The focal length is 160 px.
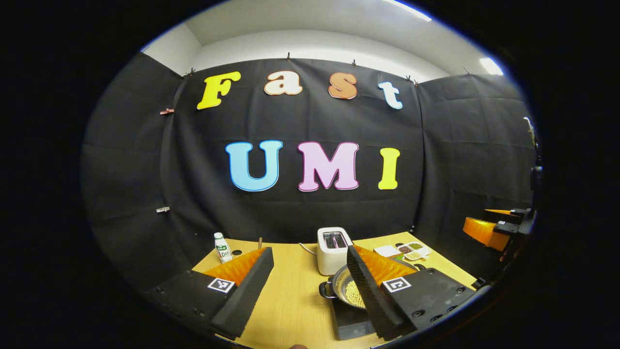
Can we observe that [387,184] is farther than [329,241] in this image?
Yes

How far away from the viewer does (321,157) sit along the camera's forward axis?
873mm

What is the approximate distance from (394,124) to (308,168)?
66.5 centimetres

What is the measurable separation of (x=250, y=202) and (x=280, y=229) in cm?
25.7

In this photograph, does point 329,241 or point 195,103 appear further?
point 195,103

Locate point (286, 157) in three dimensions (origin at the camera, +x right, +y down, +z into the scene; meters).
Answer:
(-0.151, -0.129, 0.852)

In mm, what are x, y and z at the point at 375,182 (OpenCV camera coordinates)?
(384, 28, 918)

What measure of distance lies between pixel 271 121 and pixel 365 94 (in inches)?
25.27

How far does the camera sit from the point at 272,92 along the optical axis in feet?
2.61

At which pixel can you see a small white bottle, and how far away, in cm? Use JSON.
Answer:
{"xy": [223, 246], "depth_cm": 50.0}

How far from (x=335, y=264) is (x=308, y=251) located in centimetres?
26.9

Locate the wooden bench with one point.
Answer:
(290, 300)

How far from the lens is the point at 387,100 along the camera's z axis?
0.87m

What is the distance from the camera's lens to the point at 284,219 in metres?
0.88

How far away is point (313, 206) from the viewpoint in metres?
0.90

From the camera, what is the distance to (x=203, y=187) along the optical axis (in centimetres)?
76.7

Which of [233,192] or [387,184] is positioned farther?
[387,184]

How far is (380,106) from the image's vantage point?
0.88 metres

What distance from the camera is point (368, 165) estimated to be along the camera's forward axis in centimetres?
90.3

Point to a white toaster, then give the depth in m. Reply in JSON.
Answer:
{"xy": [333, 243], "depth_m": 0.544}
